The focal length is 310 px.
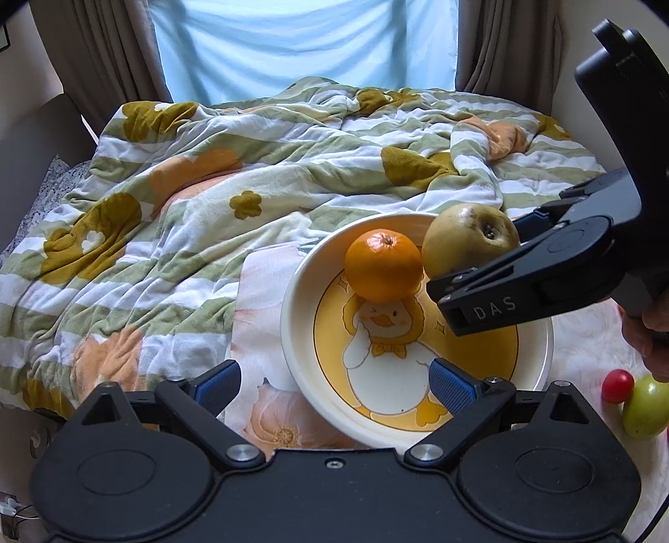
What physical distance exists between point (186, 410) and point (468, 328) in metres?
0.125

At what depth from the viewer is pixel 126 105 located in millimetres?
675

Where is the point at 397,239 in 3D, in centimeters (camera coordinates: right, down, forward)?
(4.5, -3.7, 21.9)

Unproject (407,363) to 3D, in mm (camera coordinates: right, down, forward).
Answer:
(51, 50, 211)

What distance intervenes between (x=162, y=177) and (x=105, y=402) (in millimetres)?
718

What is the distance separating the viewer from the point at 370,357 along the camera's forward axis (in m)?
0.217

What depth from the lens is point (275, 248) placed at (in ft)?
1.006

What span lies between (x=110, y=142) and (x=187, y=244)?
0.523 meters

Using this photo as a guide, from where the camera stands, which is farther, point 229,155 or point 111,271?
point 229,155

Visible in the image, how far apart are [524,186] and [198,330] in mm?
768

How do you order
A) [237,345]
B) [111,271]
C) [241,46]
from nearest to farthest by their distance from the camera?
[237,345], [111,271], [241,46]

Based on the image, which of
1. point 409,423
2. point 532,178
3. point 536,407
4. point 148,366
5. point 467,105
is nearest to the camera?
point 536,407

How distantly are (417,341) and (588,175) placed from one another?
84.2 centimetres

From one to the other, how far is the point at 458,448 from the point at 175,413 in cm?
7.3

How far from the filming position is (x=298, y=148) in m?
0.705

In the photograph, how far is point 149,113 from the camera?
679 mm

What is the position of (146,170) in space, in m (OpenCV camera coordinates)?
(-0.468, -0.303, 0.631)

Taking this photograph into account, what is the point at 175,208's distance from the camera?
60.0 cm

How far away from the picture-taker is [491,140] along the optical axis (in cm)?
68.5

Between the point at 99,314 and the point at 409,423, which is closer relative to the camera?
the point at 409,423

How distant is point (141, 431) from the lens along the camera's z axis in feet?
0.198

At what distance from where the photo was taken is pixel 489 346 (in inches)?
8.23

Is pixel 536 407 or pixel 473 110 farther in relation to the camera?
pixel 473 110
